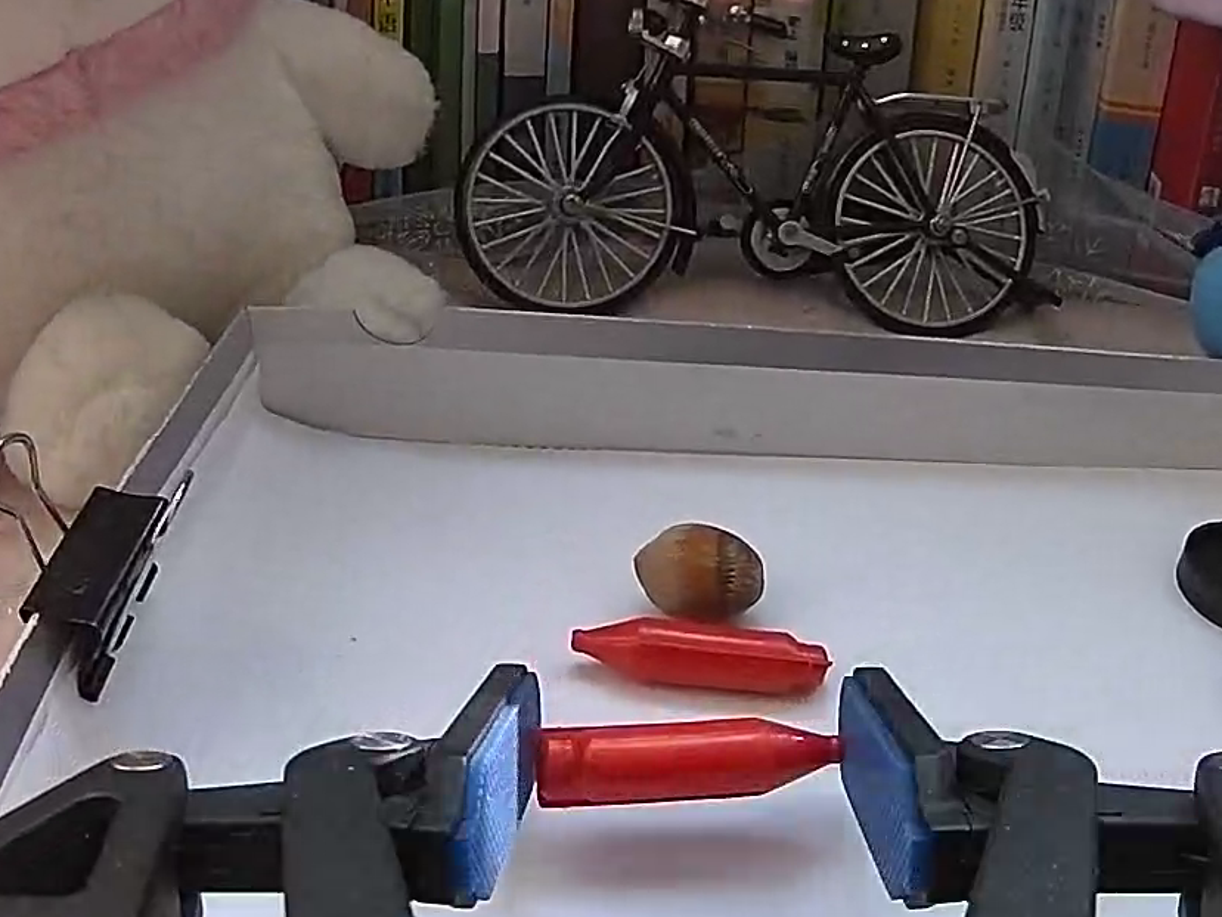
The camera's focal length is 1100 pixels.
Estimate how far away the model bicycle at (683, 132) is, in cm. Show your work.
Actual size ≈ 15.8 cm
Edges: (501, 121), (1011, 152)
Size in the image = √((1011 - 501)² + (152 - 121)²) = 511 px
Distance from the camera = focal length × actual size / size in the image = 1100 × 15.8 / 511 = 34.0 cm
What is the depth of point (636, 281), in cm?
32.7
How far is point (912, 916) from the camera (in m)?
0.158
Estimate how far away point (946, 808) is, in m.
0.100
